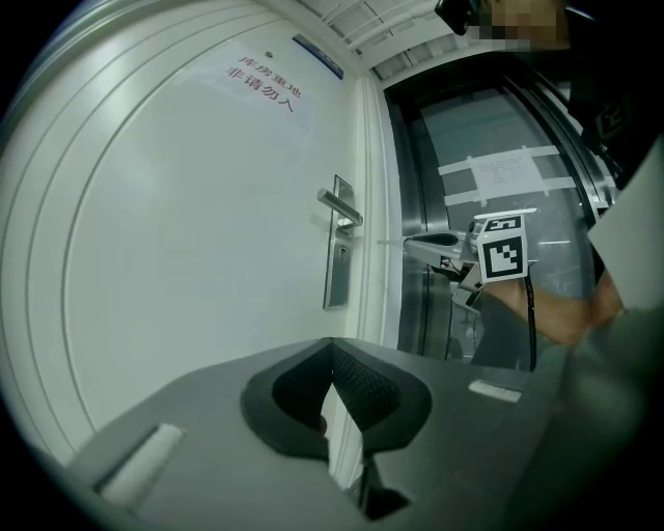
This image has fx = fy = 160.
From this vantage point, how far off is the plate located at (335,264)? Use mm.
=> 352 mm
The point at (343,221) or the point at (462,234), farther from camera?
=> the point at (343,221)
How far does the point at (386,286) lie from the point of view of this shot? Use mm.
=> 426 mm
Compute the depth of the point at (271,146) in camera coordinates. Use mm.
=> 253 mm
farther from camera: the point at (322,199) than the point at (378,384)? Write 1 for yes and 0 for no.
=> 1
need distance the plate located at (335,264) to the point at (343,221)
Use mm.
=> 109 mm
